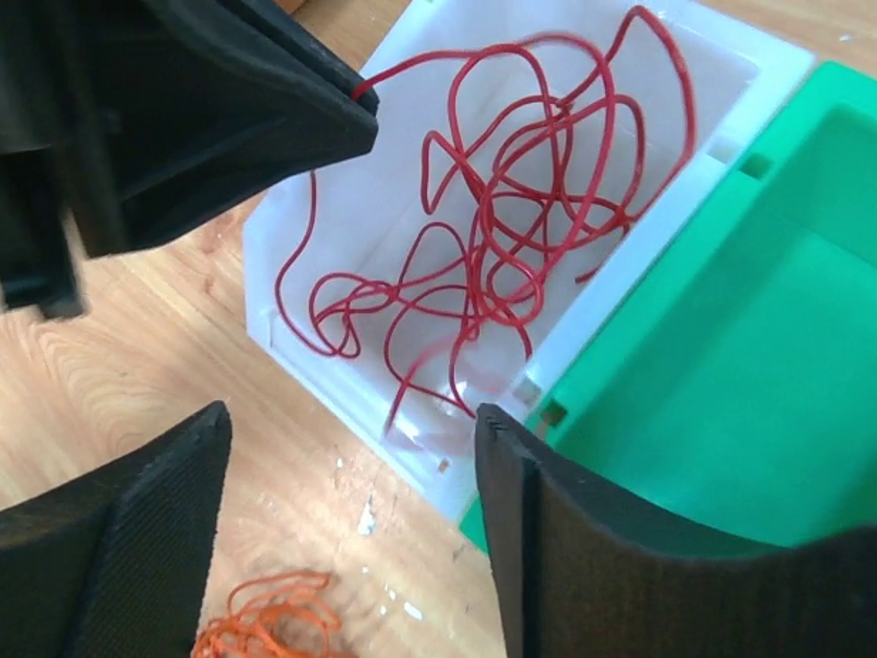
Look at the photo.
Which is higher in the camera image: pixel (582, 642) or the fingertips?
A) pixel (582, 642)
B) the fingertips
B
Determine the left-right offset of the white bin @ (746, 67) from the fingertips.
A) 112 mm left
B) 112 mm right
B
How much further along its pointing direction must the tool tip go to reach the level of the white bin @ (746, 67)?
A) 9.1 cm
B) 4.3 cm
A
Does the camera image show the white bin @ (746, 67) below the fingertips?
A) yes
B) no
B
